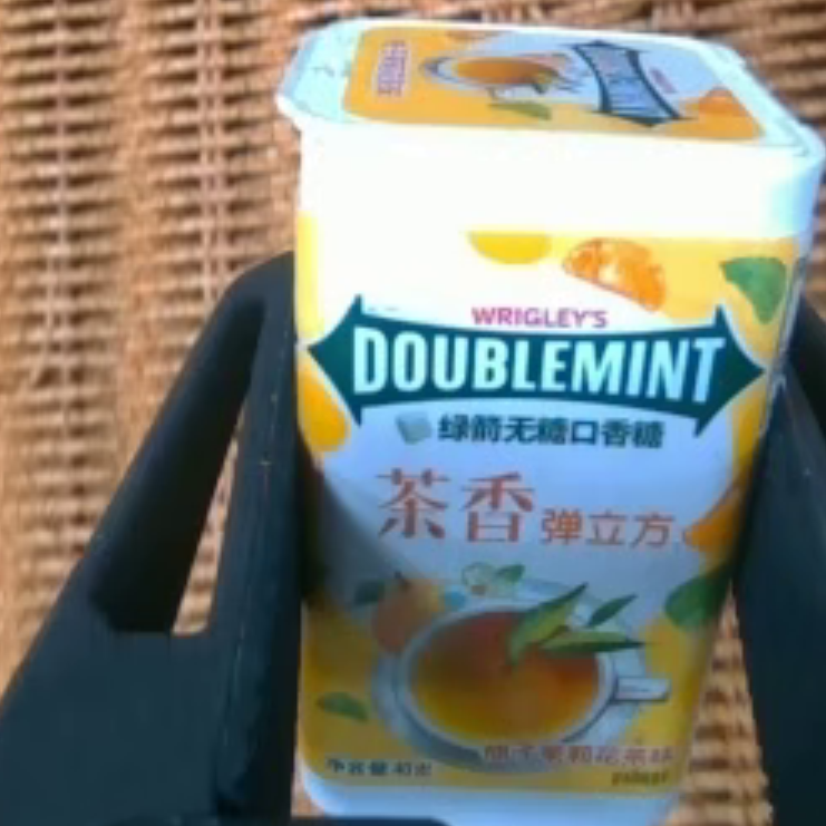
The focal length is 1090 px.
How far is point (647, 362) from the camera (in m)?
0.10
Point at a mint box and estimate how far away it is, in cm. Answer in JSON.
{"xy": [543, 446], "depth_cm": 10.8}
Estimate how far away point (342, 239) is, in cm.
10.0
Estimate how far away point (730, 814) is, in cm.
18.1
